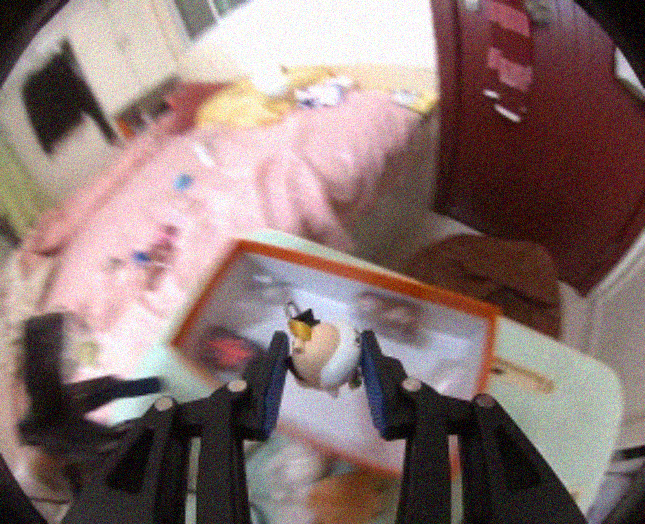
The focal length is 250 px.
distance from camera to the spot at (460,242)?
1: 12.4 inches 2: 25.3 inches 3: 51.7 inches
2
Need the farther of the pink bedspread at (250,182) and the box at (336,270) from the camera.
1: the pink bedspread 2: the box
1
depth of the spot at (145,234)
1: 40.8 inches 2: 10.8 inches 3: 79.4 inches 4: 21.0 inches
4
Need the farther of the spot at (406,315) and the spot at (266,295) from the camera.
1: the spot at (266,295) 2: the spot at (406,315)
1
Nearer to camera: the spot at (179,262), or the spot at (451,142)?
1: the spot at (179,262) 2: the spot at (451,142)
1
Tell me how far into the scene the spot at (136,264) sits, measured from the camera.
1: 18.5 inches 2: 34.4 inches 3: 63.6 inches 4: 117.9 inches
1
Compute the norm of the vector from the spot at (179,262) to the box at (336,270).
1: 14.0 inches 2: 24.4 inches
1
